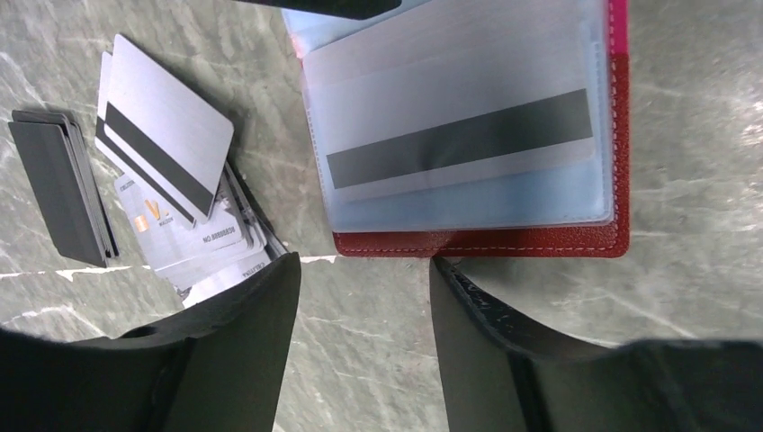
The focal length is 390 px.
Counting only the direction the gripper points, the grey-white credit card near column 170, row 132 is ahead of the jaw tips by 6cm.
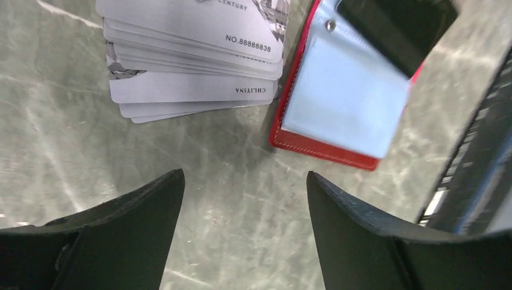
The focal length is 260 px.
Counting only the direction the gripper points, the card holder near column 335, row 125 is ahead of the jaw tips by 4cm.
